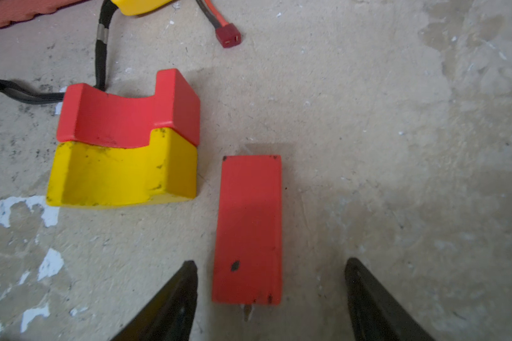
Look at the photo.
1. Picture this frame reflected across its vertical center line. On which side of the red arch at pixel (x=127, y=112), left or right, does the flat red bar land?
left
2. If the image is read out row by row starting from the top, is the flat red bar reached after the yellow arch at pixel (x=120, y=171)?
yes
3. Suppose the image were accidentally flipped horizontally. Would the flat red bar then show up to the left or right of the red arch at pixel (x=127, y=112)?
left
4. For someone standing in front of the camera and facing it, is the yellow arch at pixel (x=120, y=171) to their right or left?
right
